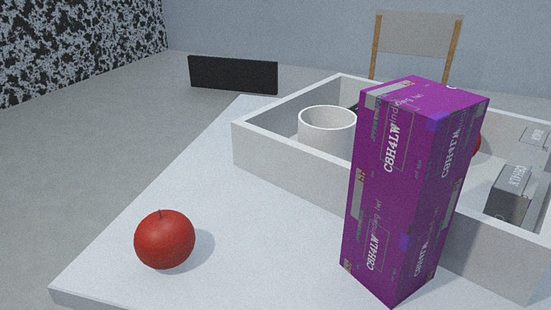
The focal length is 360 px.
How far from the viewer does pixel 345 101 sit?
2.396 ft

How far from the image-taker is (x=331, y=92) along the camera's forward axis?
2.310ft

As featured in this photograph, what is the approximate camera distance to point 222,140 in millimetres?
642

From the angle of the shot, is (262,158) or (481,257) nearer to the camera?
(481,257)

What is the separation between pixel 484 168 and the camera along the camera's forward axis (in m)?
0.554

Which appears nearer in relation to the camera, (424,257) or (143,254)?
(424,257)

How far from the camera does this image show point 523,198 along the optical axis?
36.0 cm

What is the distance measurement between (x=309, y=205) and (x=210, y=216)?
0.130 meters

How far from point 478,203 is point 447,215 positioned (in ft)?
0.631

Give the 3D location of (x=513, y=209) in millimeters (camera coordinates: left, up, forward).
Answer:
(-243, -55, 370)

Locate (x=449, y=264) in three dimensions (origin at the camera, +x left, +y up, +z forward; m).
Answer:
(-0.184, -0.115, 0.384)

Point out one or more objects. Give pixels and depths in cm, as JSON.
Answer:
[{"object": "box", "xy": [519, 178], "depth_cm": 38.7}]

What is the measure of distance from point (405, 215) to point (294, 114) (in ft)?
1.201

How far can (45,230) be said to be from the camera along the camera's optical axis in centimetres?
168.5

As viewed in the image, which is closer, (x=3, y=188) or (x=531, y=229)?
(x=531, y=229)

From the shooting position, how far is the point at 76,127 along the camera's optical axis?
2.621m

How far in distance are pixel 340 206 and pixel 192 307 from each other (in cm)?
20.9

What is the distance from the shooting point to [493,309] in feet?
1.137
